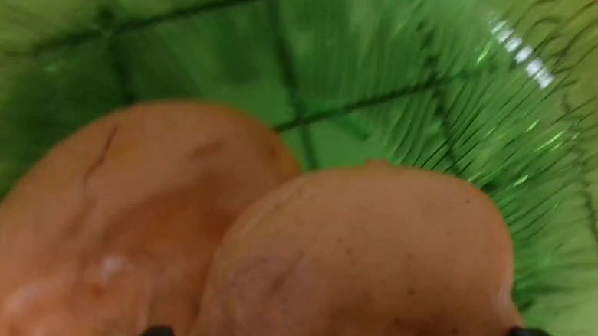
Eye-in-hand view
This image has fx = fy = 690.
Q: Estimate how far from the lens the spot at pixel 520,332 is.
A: 0.109 metres
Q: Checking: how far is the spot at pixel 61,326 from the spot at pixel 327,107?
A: 0.111 metres
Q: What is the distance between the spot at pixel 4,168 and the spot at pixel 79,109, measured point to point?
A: 0.025 metres
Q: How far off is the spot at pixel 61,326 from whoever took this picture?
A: 0.135 metres
